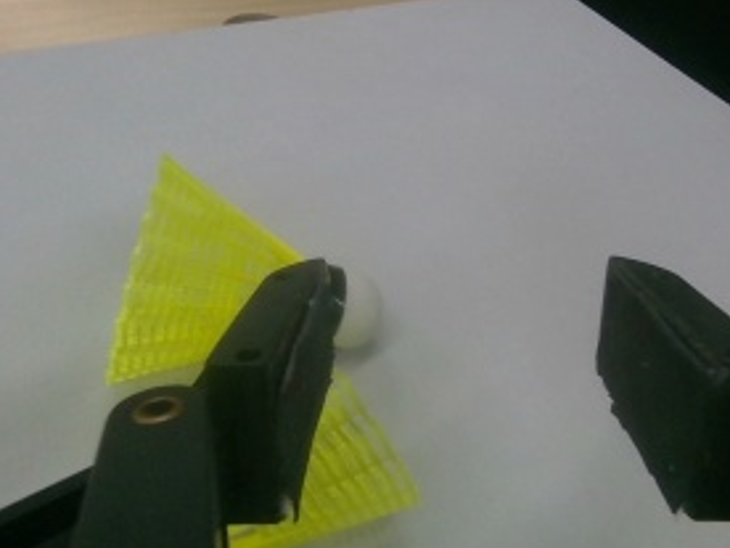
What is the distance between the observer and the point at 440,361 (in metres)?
0.203

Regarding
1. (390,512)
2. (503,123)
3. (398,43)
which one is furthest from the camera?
(398,43)

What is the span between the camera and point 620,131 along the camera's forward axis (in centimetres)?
32.7

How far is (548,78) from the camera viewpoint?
1.148 feet

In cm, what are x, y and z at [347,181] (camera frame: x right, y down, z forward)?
(-0.7, -4.1, 25.4)

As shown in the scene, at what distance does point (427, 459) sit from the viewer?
17.9 cm

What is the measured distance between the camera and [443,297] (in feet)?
0.729

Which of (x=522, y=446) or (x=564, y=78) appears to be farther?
(x=564, y=78)

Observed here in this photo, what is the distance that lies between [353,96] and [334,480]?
199mm

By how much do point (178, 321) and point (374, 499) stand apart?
0.075 meters

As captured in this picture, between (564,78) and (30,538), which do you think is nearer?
(30,538)

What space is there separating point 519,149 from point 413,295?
12.2cm

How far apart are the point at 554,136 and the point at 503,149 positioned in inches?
1.53

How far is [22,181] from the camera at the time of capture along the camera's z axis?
0.222 m

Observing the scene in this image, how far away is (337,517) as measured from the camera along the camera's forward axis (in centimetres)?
15.9

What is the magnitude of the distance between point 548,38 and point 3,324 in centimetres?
35.9

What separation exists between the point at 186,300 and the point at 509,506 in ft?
0.371

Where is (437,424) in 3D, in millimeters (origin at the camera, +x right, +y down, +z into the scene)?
(24, 49, 187)

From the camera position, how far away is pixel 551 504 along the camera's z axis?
0.176m

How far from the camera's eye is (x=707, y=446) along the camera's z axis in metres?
0.070

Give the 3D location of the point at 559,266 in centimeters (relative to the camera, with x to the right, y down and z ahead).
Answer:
(8.5, -0.3, 24.4)

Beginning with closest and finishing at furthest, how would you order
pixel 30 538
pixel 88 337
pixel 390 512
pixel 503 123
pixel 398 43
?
pixel 30 538 → pixel 390 512 → pixel 88 337 → pixel 503 123 → pixel 398 43

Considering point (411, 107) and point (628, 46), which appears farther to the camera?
point (628, 46)
